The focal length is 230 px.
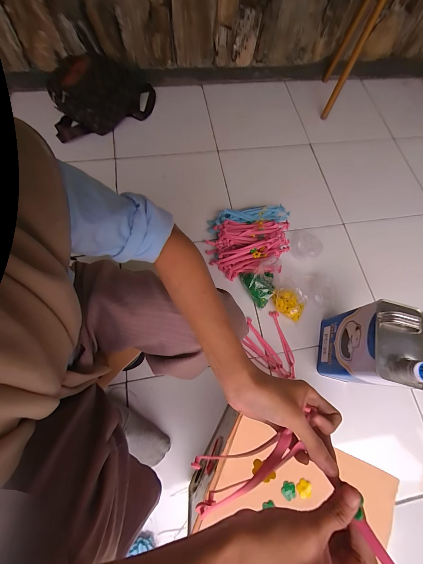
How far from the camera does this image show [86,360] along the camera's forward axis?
416 millimetres

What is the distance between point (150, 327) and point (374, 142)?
1.179 metres

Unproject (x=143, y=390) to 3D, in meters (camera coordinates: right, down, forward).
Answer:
(-0.185, 0.295, 0.635)

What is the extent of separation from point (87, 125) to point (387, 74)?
4.498 feet

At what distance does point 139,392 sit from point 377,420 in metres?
0.703

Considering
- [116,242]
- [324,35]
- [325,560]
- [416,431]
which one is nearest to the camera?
[325,560]

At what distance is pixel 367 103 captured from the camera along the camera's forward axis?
3.391 ft

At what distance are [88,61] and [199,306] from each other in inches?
41.07

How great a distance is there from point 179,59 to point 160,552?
132.8cm

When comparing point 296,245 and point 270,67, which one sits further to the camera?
point 270,67

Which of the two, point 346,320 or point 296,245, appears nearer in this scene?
point 346,320

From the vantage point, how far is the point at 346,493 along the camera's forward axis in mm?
193

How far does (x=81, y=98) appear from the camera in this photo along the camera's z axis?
30.98 inches

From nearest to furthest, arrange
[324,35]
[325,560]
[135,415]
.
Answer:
1. [325,560]
2. [135,415]
3. [324,35]

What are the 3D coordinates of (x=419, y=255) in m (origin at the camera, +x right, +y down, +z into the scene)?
(0.726, -0.094, 0.818)

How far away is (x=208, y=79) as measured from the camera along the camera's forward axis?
97.8 cm

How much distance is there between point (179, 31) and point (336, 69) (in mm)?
687

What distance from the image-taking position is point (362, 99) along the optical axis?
1.036m

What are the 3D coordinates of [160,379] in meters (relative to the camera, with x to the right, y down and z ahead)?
(-0.142, 0.269, 0.647)

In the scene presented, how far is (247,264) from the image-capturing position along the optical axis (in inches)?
28.47

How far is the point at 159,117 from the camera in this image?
1001 millimetres

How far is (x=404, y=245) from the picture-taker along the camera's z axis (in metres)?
0.828

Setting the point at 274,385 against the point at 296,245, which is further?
the point at 296,245
